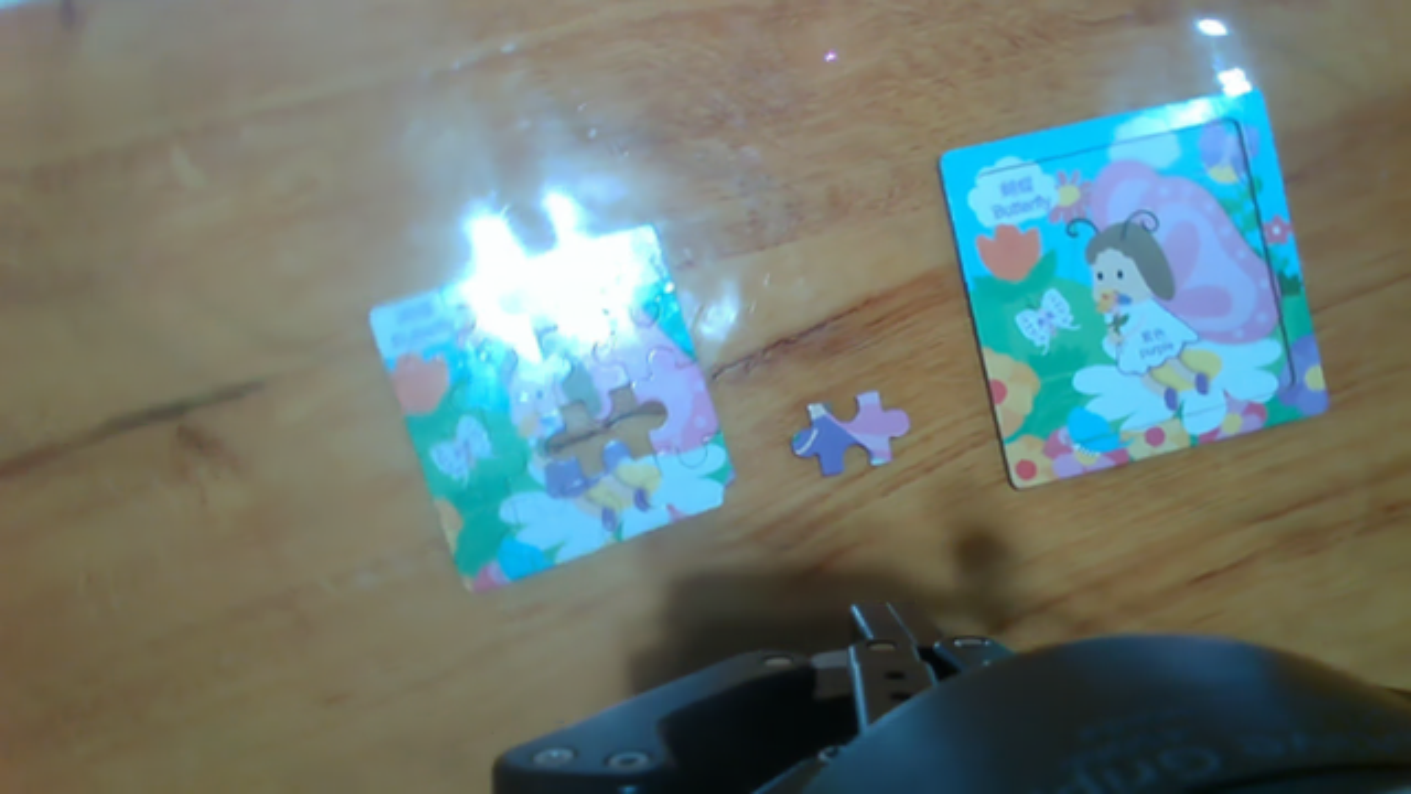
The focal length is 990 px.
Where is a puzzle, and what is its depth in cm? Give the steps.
Position in the image: (878, 426)
Edge pixels: (792, 446), (908, 422)
Apparent span = √((908 - 792)² + (446 - 422)²) = 118 px
Physical span ≈ 5.1 cm
Distance from the camera = focal length × physical span / apparent span = 990 × 5.1 / 118 = 42.8 cm
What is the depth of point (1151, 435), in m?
0.435
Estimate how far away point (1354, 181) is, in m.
0.448
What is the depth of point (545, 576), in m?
0.412
